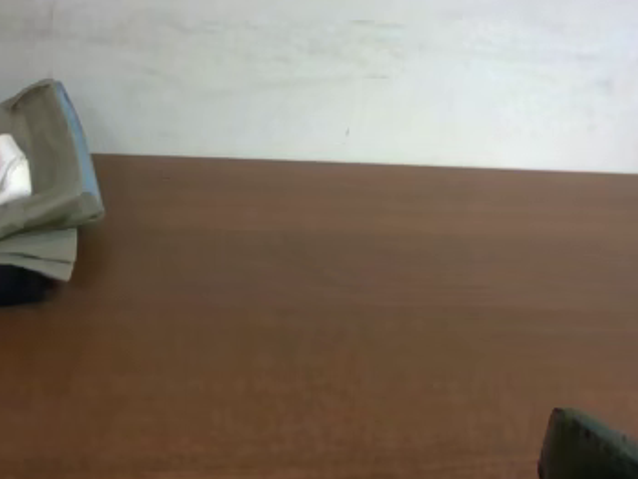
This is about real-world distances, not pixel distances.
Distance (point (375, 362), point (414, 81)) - 33.5 cm.
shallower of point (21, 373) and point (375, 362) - Point (21, 373).
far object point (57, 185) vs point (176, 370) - Point (57, 185).
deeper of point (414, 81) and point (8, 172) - Point (414, 81).
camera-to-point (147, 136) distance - 59.2 cm.
